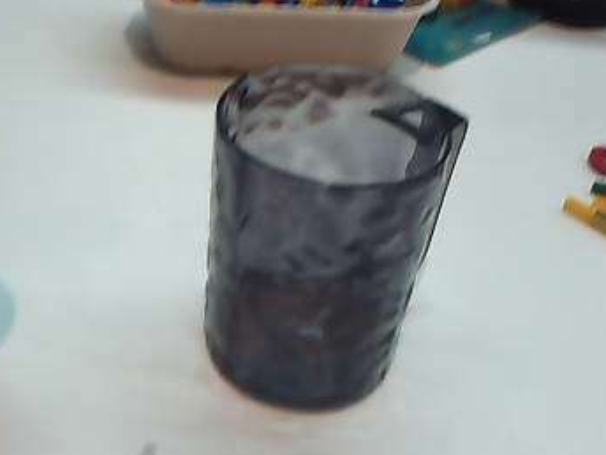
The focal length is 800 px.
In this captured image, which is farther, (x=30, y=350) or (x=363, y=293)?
(x=30, y=350)

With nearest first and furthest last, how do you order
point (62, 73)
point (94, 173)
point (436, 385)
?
point (436, 385) < point (94, 173) < point (62, 73)

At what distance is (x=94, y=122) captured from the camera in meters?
0.42

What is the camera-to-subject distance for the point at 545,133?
462mm

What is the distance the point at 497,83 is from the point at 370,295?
0.29 meters

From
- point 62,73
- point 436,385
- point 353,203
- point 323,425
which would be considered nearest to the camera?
point 353,203

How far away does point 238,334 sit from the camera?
27.5 centimetres

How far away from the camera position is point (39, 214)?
351 millimetres

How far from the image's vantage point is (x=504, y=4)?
0.61 meters

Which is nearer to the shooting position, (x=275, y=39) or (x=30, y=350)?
(x=30, y=350)

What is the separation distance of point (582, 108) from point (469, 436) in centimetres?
27.3

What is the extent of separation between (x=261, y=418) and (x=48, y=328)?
0.289ft

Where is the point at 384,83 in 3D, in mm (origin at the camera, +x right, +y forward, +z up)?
(29, 289, 52)

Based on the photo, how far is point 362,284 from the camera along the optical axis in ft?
0.83

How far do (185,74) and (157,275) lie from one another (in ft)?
0.58

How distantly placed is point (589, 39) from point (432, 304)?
322 millimetres

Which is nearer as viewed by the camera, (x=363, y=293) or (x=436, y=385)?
(x=363, y=293)

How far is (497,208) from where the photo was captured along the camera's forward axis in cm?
39.7

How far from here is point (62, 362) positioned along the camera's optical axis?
11.34 inches

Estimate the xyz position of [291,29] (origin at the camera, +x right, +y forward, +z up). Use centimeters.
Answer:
(-0.6, 44.9, 11.2)

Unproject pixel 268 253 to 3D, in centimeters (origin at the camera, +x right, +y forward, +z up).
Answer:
(-1.1, 24.7, -0.8)

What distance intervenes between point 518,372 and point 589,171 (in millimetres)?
163

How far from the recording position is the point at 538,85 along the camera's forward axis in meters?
0.51
